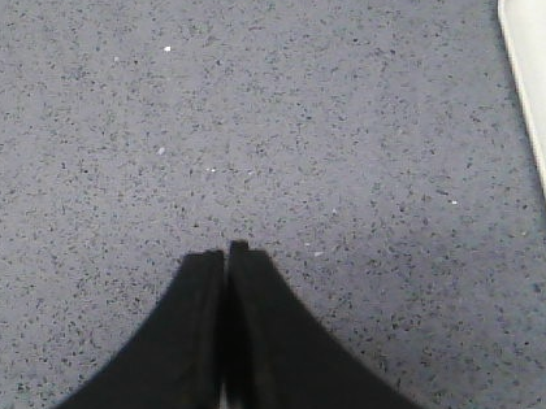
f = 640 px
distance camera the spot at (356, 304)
The camera is 13.7 in from the spot at (356, 304).
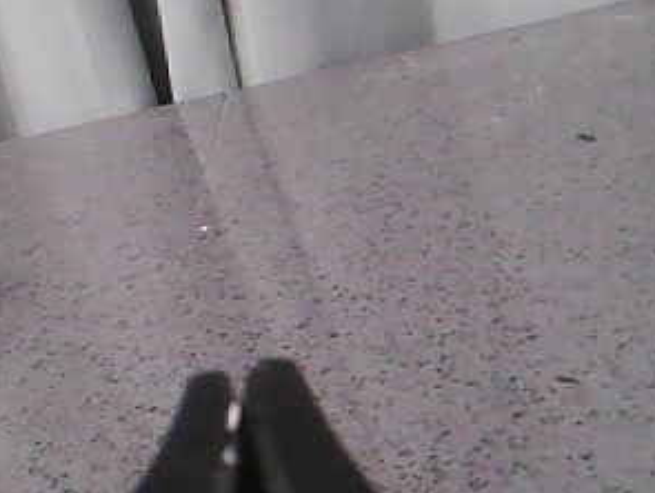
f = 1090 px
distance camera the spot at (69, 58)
The camera is 25.2 in from the spot at (69, 58).
